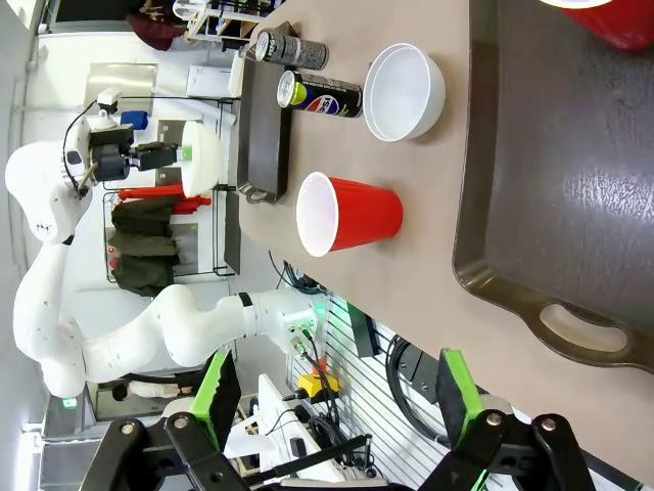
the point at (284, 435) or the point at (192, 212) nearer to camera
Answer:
The point at (284, 435).
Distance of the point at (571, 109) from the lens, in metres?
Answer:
About 0.249 m.
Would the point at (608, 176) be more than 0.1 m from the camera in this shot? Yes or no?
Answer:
Yes.
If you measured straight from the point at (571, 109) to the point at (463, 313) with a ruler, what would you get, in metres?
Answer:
About 0.237 m.
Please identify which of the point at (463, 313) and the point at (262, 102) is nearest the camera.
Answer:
The point at (463, 313).
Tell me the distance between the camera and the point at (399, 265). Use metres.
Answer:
About 0.470 m.
